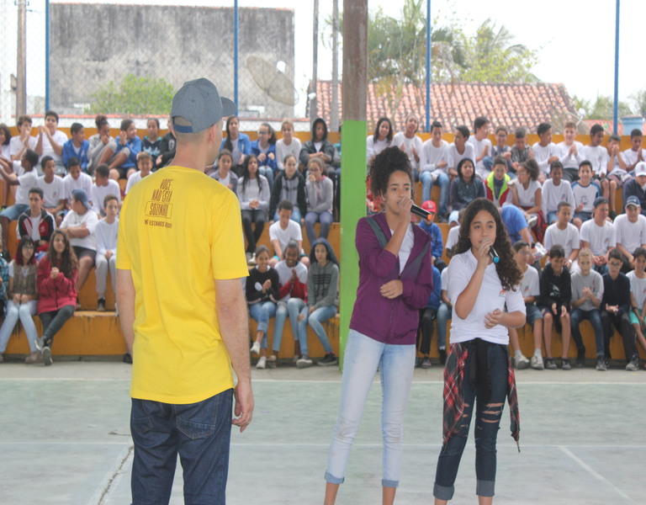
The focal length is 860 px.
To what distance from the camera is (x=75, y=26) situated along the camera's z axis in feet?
89.4

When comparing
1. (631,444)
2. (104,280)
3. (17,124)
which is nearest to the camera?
(631,444)

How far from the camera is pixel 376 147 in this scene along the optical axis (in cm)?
1273

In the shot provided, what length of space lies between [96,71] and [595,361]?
2226cm

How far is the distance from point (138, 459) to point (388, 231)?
2.00 metres

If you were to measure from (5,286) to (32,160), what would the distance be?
288 cm

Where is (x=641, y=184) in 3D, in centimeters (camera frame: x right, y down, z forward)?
(466, -99, 1252)

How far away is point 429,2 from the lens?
14766 mm

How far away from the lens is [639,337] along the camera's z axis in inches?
388

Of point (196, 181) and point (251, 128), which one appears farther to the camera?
point (251, 128)

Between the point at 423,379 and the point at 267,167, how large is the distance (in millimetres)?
4950

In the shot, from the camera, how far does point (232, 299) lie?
288cm

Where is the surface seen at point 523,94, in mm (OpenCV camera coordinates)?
(8240, -6478, 35156)

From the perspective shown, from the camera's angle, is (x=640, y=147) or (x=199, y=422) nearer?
(x=199, y=422)

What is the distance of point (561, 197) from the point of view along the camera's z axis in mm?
11977

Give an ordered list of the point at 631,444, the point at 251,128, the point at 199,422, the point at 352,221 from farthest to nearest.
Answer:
1. the point at 251,128
2. the point at 352,221
3. the point at 631,444
4. the point at 199,422

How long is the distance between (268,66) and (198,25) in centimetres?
952

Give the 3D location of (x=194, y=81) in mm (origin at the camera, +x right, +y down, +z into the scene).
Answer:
(-452, -603, 3016)

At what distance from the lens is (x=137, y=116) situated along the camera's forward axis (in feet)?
73.2

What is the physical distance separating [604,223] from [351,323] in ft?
24.7

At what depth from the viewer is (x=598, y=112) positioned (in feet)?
169

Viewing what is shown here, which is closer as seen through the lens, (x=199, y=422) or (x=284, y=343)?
(x=199, y=422)

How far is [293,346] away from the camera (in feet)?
32.8
